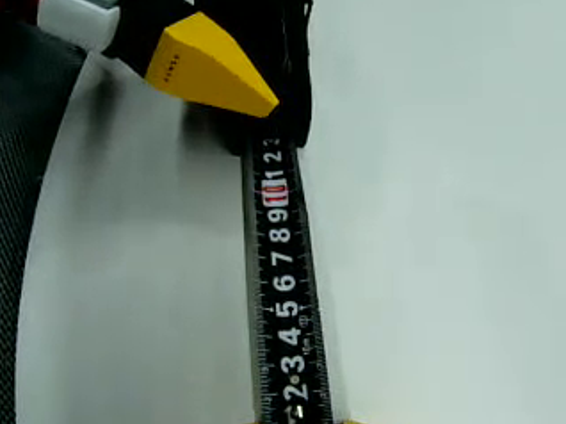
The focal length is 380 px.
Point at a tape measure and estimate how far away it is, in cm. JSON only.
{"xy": [294, 403], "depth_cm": 10.8}
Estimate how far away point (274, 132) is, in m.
0.17
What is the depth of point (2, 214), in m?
0.18
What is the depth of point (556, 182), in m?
0.16
